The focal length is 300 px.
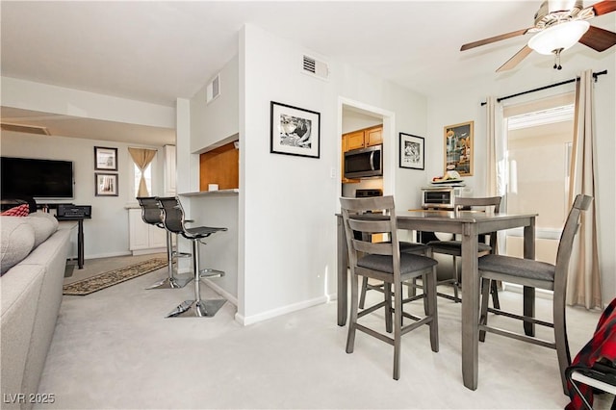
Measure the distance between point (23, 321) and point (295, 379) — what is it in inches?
50.4

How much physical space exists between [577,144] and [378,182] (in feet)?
7.09

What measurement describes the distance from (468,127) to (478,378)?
3173mm

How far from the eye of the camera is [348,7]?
227cm

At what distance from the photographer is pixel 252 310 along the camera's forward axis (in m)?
2.51

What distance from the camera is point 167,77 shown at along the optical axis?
138 inches

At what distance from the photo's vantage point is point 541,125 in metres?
3.34

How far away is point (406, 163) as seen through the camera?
399 cm

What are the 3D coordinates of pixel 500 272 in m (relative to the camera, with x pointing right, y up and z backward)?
(1.12, -0.39, -1.72)

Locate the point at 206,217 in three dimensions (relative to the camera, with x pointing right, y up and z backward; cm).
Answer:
(-129, -17, -377)

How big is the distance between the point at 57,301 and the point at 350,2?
3143 millimetres

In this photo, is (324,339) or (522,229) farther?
(522,229)

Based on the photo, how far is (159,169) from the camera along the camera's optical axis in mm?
6113

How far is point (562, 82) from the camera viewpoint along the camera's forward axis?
307 cm

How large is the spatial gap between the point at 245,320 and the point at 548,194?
3.45m

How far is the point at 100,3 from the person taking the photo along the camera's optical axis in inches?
87.0

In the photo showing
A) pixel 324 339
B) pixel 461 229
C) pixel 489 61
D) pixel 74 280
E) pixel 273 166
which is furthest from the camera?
pixel 74 280

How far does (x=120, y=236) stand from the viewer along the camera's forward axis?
5.66 m

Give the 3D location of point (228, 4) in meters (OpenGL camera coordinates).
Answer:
(-0.60, 1.51, -2.22)

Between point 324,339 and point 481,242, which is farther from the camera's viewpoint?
point 481,242

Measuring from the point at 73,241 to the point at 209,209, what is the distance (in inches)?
129

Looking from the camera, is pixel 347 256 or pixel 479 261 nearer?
pixel 479 261

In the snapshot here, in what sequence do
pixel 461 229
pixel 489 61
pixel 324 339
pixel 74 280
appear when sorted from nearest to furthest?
1. pixel 461 229
2. pixel 324 339
3. pixel 489 61
4. pixel 74 280
